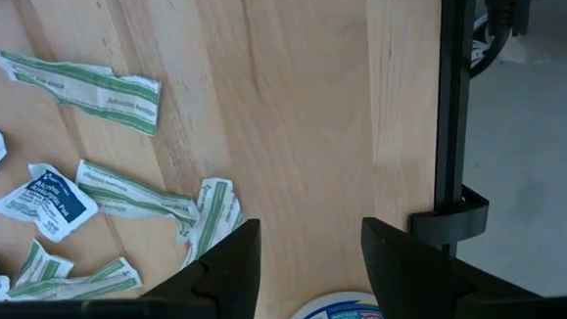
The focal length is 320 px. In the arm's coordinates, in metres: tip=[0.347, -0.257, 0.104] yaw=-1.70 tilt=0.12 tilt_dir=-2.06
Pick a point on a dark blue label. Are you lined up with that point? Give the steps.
Dark blue label: pixel (49, 185)
Spot straight below the gripper: (278, 143)
Gap right in the picture ~ -0.146 m
Gap up in the picture ~ -0.024 m
Picture right, in the arm's axes = (cos(yaw), sin(yaw)) = (cos(-1.70), sin(-1.70)) = (-0.129, -0.992)
Picture up, in the arm's axes = (-sin(yaw), cos(yaw)) = (0.992, -0.129)
Move = gap right * picture right + gap up * picture up = -0.146 * (-0.129, -0.992) + (-0.024) * (0.992, -0.129) = (-0.005, 0.148) m
Goal = tip + move = (0.347, -0.257) + (-0.005, 0.148) = (0.342, -0.109) m
Distance to move = sqrt((-0.005)**2 + 0.148**2) = 0.148 m
Lined up (within 0.02 m)? 0.148 >= 0.02, so no
